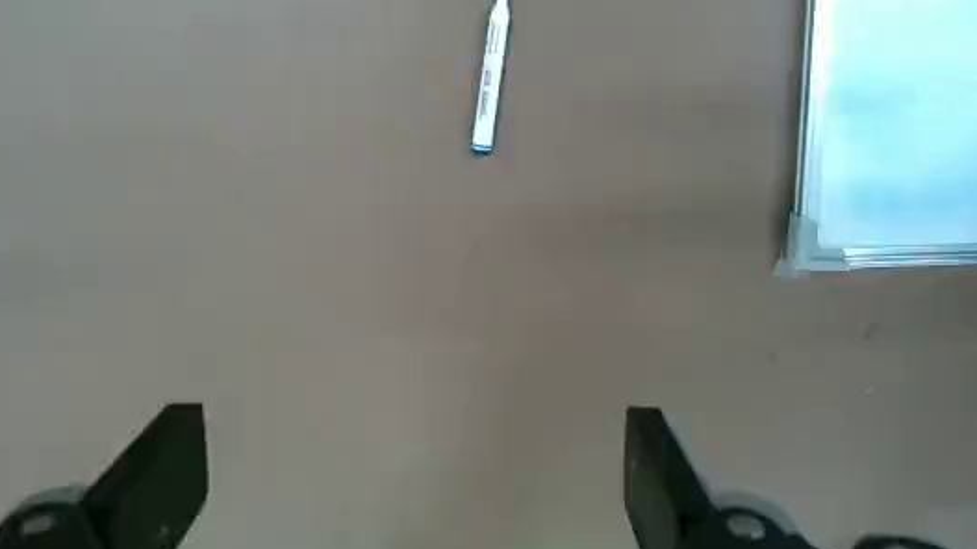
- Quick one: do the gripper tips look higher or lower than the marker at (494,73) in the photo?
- lower
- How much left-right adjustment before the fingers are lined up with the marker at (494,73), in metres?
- right 0.03 metres
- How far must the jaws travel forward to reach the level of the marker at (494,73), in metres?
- 0.43 metres
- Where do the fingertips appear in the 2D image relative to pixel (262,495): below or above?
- above
